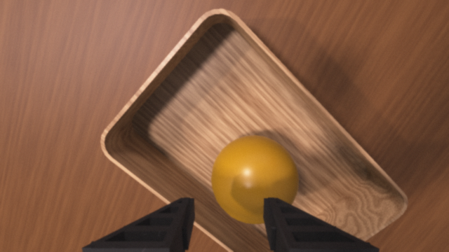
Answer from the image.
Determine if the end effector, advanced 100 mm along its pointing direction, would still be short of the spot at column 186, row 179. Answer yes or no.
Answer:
no
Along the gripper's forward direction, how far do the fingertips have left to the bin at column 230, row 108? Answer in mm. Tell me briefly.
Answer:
86 mm forward.
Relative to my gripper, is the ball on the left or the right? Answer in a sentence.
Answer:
That's right.
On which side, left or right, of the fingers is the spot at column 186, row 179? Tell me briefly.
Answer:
Left for the spot at column 186, row 179.
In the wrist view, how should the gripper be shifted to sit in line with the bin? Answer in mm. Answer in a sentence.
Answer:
It needs 1 mm right and 38 mm up.
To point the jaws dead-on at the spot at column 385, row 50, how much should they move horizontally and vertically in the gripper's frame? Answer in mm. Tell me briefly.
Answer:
125 mm right and 85 mm up in the gripper frame.
